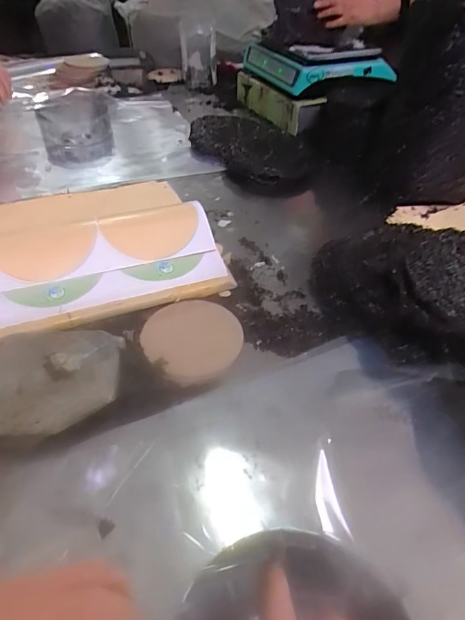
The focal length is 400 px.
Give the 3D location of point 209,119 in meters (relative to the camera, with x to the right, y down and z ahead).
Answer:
(-0.061, -0.504, 1.057)

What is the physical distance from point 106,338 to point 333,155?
2.361 ft

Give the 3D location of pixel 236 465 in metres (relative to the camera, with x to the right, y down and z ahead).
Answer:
(0.005, 0.169, 0.434)

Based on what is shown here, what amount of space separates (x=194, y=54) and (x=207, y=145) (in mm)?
544

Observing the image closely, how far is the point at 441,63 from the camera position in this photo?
0.659 meters

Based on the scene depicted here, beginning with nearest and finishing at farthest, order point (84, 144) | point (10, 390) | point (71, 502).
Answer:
1. point (71, 502)
2. point (10, 390)
3. point (84, 144)

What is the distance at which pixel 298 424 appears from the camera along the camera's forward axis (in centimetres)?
46.8

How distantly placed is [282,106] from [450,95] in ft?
1.623

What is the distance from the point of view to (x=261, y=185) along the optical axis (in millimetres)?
884

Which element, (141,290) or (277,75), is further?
(277,75)

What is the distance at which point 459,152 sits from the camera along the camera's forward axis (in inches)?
28.72

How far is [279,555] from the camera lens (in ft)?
1.053

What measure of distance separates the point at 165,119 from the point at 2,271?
778 mm

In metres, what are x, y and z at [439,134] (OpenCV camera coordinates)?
(0.370, -0.314, 0.716)

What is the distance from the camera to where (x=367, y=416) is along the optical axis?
0.475 m

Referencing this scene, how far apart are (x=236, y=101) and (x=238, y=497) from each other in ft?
3.943

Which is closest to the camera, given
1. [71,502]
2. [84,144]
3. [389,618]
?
[389,618]

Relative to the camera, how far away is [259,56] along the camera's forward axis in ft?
3.587

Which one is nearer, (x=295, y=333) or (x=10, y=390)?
(x=10, y=390)

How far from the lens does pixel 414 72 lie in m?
0.752

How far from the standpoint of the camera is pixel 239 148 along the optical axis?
90.6cm

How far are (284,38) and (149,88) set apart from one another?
500 mm

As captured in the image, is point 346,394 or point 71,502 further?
point 346,394
